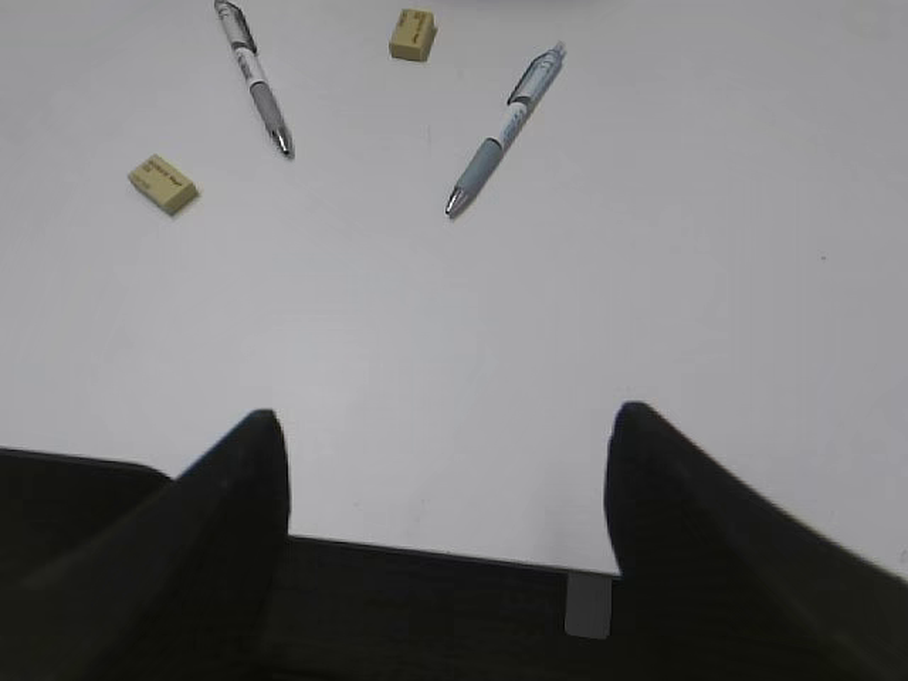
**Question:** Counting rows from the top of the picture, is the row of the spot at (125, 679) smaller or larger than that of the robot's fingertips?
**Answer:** Larger

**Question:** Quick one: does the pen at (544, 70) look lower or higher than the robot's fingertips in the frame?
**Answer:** Higher

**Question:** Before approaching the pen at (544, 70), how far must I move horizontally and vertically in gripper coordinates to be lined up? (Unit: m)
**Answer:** 0.064m to the right, 0.032m up

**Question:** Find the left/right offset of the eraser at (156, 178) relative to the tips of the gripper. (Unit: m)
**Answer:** 0.157m to the left

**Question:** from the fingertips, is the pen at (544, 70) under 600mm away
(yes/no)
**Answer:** Yes

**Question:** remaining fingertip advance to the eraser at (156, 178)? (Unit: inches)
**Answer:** 11.4in

